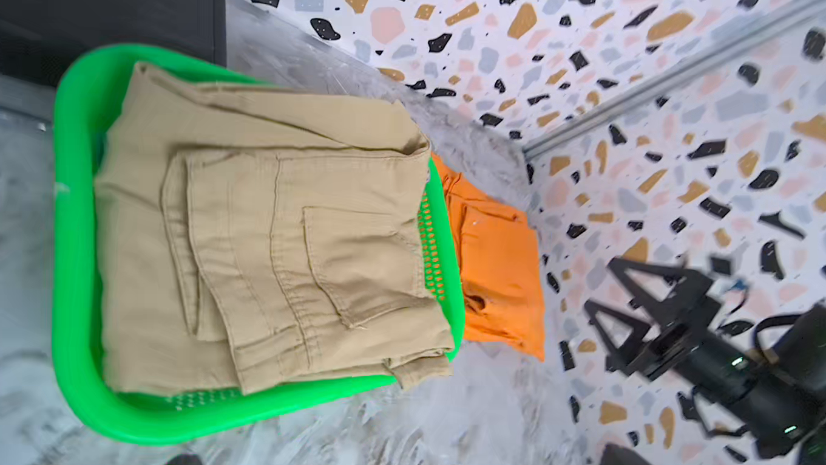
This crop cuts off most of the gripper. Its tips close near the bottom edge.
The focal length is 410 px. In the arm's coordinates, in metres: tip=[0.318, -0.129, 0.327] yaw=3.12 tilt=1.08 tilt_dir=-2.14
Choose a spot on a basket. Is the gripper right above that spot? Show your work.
Basket: pixel (128, 416)
Going straight down, the gripper lands at: (147, 430)
Gap right in the image: about -0.010 m
Gap up in the image: about 0.008 m
Image right, in the arm's axes = (cos(yaw), sin(yaw)) = (cos(3.12), sin(3.12)) = (-1.000, 0.022)
Image up, in the arm's axes = (-sin(yaw), cos(yaw)) = (-0.022, -1.000)
Move = gap right * image right + gap up * image up = -0.010 * (-1.000, 0.022) + 0.008 * (-0.022, -1.000) = (0.010, -0.008) m
Goal = tip + move = (0.318, -0.129) + (0.010, -0.008) = (0.328, -0.137) m
Distance to move = sqrt(0.010^2 + (-0.008)^2) = 0.013 m
Lined up (within 0.02 m)? 0.013 < 0.02, so yes
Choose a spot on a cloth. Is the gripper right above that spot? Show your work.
Cloth: pixel (258, 188)
Going straight down, the gripper lands at: (147, 430)
Gap right in the image: about 0.047 m
Gap up in the image: about 0.169 m
Image right, in the arm's axes = (cos(yaw), sin(yaw)) = (cos(3.12), sin(3.12)) = (-1.000, 0.022)
Image up, in the arm's axes = (-sin(yaw), cos(yaw)) = (-0.022, -1.000)
Move = gap right * image right + gap up * image up = 0.047 * (-1.000, 0.022) + 0.169 * (-0.022, -1.000) = (-0.051, -0.168) m
Goal = tip + move = (0.318, -0.129) + (-0.051, -0.168) = (0.267, -0.297) m
Distance to move = sqrt((-0.051)^2 + (-0.168)^2) = 0.176 m
Lined up (within 0.02 m)? 0.176 >= 0.02, so no
